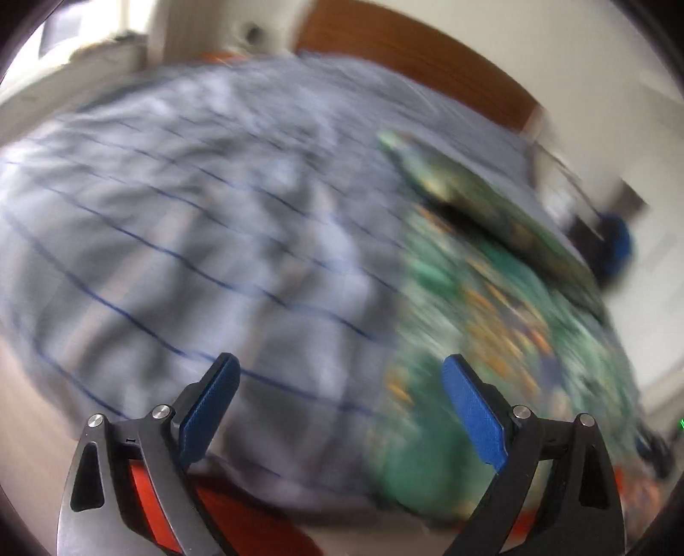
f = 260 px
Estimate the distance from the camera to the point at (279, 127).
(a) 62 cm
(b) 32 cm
(b) 32 cm
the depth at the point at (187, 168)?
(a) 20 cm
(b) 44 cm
(a) 20 cm
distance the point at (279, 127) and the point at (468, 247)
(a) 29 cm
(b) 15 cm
(a) 29 cm
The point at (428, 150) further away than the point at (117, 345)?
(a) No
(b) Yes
(b) Yes
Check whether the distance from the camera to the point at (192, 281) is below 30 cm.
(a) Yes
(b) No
(a) Yes
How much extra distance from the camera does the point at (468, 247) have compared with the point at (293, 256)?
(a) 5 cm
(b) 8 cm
(a) 5 cm
